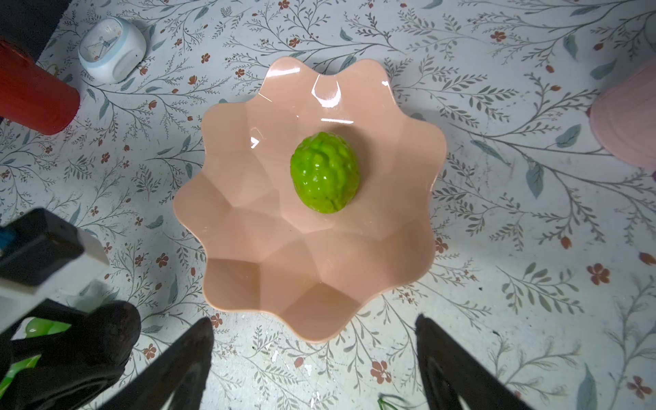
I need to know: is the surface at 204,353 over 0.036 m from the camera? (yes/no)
Yes
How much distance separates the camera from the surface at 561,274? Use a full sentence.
The surface at 561,274 has a depth from the camera of 0.205 m.
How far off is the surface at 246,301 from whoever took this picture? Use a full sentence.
Relative to the camera, the surface at 246,301 sits at a depth of 0.205 m.
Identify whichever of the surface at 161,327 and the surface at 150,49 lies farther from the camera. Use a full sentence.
Of the surface at 161,327 and the surface at 150,49, the one sitting further away is the surface at 150,49.
